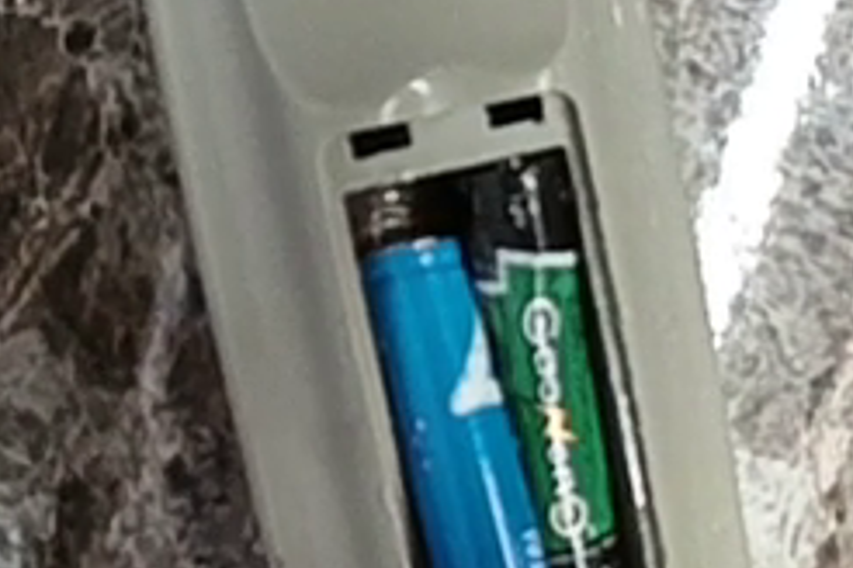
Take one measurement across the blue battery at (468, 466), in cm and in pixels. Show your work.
Real size ≈ 1.0 cm
Endpoints: (411, 481), (522, 453)
Apparent size = √((522 − 411)² + (481 − 453)²) = 114 px
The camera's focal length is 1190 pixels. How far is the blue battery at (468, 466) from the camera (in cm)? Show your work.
Depth = focal length × real size ÷ apparent size = 1190 × 1.0 ÷ 114 = 10.4 cm
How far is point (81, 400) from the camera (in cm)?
12.3
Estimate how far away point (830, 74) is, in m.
0.136
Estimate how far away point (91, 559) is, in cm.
12.2
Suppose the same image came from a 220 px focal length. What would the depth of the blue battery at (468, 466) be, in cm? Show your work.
Depth = focal length × real size ÷ apparent size = 220 × 1.0 ÷ 114 = 1.9 cm
